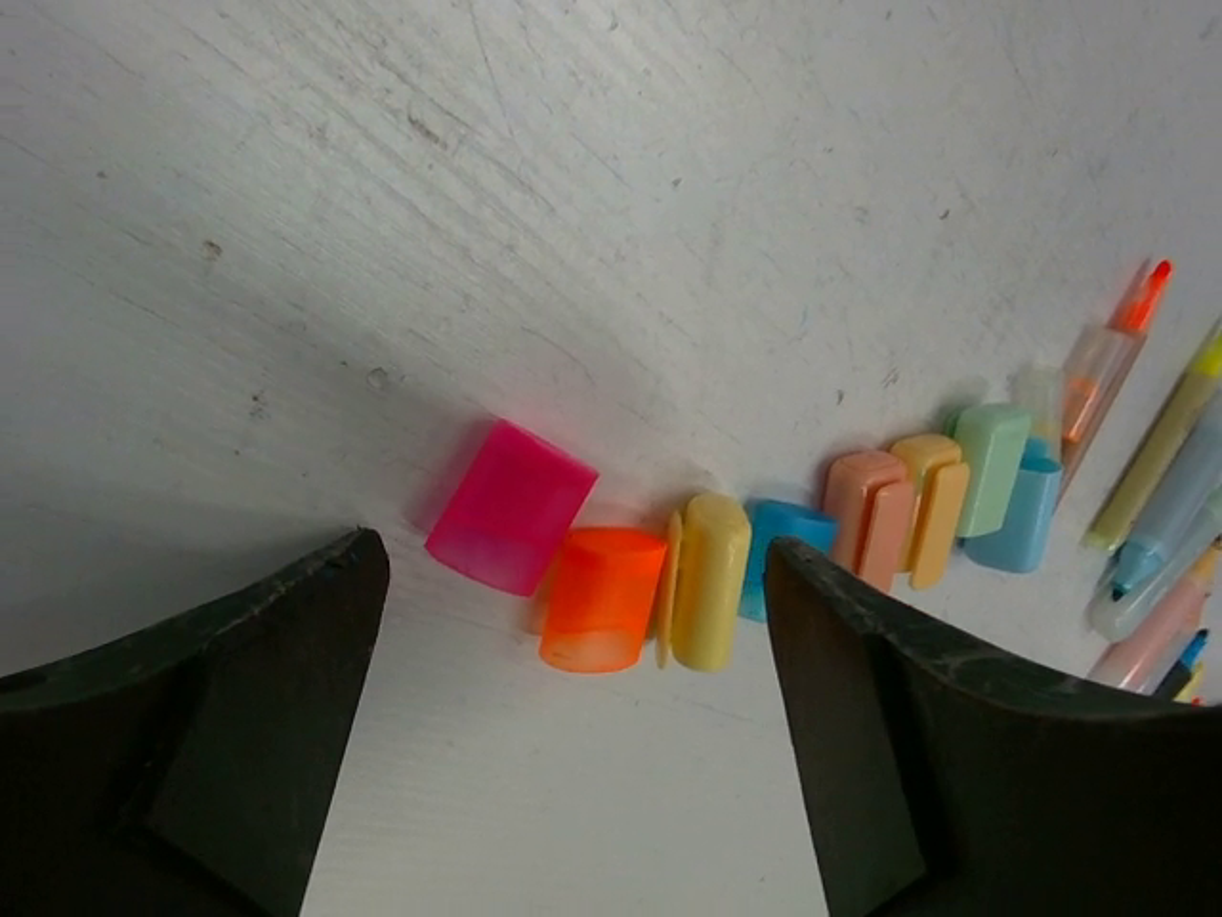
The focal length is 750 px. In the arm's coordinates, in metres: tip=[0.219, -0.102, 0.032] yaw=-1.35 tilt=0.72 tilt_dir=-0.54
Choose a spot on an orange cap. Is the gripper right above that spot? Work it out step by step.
Orange cap: at (608, 568)
Going straight down, the gripper lands at: (542, 526)
Offset right in the picture ≈ 0.014 m
Offset up in the picture ≈ -0.012 m
Picture right, in the arm's axes = (cos(yaw), sin(yaw)) = (cos(-1.35), sin(-1.35)) = (0.219, -0.976)
Picture up, in the arm's axes = (-sin(yaw), cos(yaw)) = (0.976, 0.219)
Move = offset right × picture right + offset up × picture up = 0.014 × (0.219, -0.976) + (-0.012) × (0.976, 0.219) = (-0.009, -0.016) m
Target = tip + move = (0.219, -0.102) + (-0.009, -0.016) = (0.210, -0.118) m
Length of the move = √((-0.009)² + (-0.016)²) = 0.018 m
Lined up (within 0.02 m)? 0.018 < 0.02, so yes
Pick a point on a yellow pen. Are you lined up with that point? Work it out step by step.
Yellow pen: at (1110, 530)
Going straight down, the gripper lands at: (542, 526)
Offset right in the picture ≈ 0.255 m
Offset up in the picture ≈ -0.066 m
Picture right, in the arm's axes = (cos(yaw), sin(yaw)) = (cos(-1.35), sin(-1.35)) = (0.219, -0.976)
Picture up, in the arm's axes = (-sin(yaw), cos(yaw)) = (0.976, 0.219)
Move = offset right × picture right + offset up × picture up = 0.255 × (0.219, -0.976) + (-0.066) × (0.976, 0.219) = (-0.009, -0.263) m
Target = tip + move = (0.219, -0.102) + (-0.009, -0.263) = (0.210, -0.365) m
Length of the move = √((-0.009)² + (-0.263)²) = 0.263 m
Lined up (within 0.02 m)? 0.263 ≥ 0.02, so no
